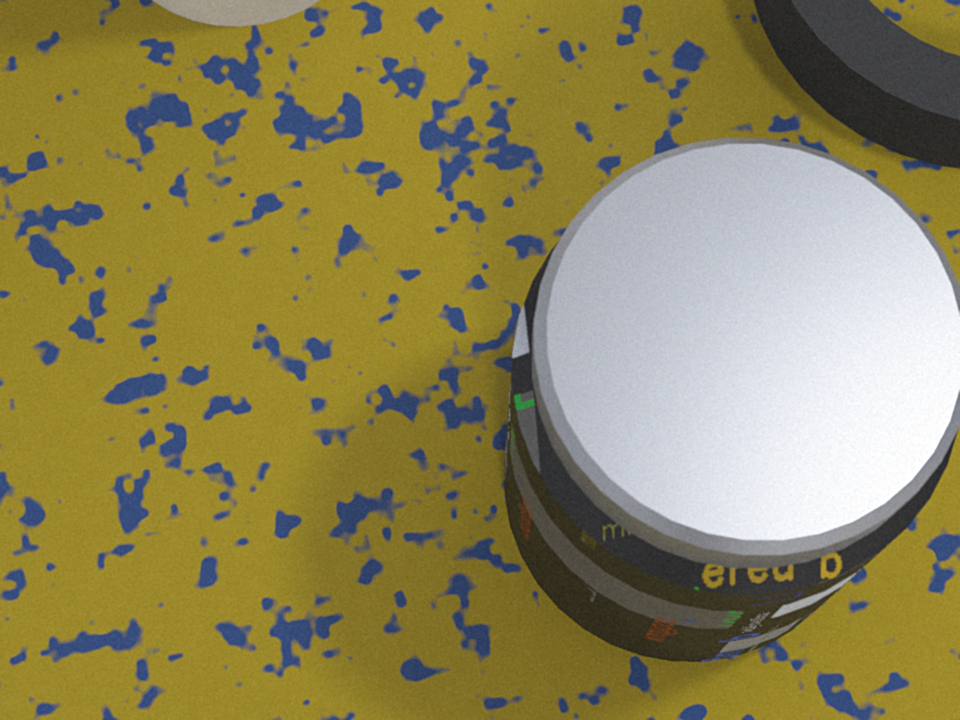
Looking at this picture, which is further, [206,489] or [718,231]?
[206,489]

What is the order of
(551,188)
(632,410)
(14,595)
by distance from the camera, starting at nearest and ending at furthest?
(632,410), (14,595), (551,188)

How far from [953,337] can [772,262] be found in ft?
0.101

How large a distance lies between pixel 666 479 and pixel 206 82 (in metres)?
0.183

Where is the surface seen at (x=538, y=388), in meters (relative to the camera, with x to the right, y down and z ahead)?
(0.009, 0.005, 0.295)

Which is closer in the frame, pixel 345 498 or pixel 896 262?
pixel 896 262

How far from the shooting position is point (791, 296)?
29.4 cm

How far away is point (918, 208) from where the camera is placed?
1.357ft

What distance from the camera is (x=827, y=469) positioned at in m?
0.286

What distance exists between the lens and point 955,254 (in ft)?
1.346

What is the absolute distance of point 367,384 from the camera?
401 mm

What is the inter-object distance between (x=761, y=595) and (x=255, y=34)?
7.64 inches

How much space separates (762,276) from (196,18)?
182mm

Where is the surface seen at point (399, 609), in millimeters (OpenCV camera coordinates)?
(-17, 52, 387)

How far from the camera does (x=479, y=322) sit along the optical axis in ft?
1.329

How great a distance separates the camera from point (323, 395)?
0.400m

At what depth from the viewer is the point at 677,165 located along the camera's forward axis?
0.986 ft
